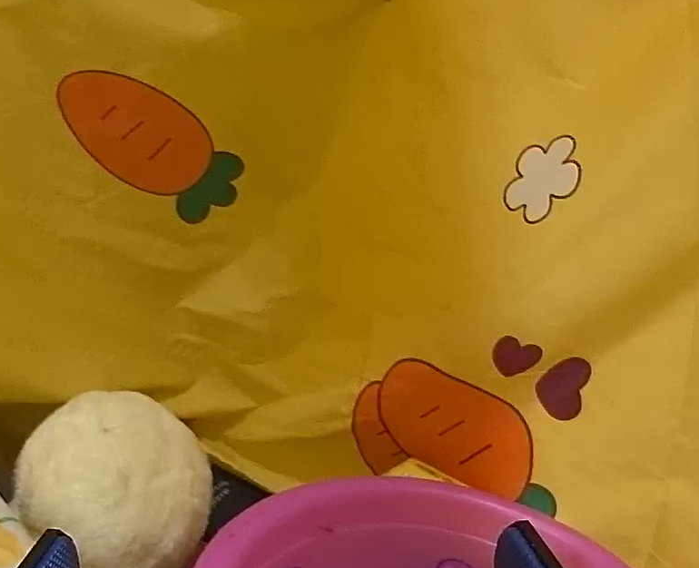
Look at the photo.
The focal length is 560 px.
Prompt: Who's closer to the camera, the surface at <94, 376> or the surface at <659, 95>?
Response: the surface at <659, 95>

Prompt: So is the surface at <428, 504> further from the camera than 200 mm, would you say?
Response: yep

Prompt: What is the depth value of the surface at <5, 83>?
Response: 315 mm

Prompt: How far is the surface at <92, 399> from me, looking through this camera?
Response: 339 mm

